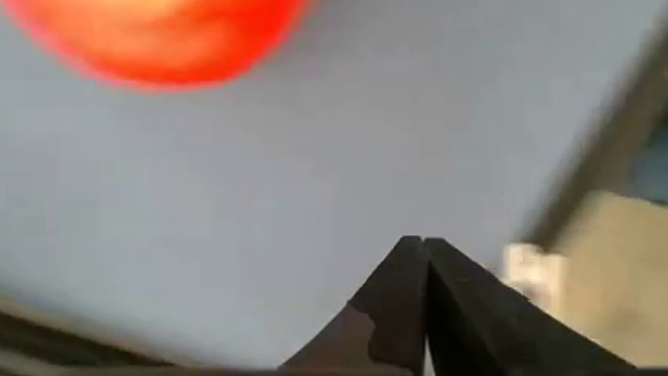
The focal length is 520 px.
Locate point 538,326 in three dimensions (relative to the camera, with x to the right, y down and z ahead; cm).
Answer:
(2.6, 1.8, 6.5)

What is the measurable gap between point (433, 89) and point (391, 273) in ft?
0.324

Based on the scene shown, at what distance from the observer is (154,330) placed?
20.7 cm

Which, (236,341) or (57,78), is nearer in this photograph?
(57,78)

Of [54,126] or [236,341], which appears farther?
[236,341]

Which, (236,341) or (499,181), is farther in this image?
(236,341)

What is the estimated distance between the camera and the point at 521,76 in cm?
16.6

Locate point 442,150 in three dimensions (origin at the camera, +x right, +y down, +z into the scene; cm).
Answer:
(3.8, -1.3, 17.8)

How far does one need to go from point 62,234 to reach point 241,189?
0.064m

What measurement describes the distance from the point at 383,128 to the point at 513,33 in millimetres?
52

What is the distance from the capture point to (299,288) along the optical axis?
0.661 ft

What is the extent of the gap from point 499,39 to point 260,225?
0.103 m

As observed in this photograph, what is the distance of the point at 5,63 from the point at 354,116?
10.7 cm

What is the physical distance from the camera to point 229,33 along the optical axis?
0.114 m

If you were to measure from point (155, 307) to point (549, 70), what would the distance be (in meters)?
0.165

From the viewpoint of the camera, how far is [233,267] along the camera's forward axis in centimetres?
19.6

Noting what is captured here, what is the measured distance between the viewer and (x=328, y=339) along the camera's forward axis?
0.065 meters

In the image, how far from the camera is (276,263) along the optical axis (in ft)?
0.645

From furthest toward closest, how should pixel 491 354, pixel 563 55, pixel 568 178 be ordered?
pixel 568 178 > pixel 563 55 > pixel 491 354

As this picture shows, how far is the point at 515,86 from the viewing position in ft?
0.550

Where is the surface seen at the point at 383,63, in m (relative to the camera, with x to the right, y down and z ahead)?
(0.016, -0.040, 0.165)

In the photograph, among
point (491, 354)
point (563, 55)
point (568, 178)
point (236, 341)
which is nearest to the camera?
point (491, 354)

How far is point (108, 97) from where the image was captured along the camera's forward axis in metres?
0.167
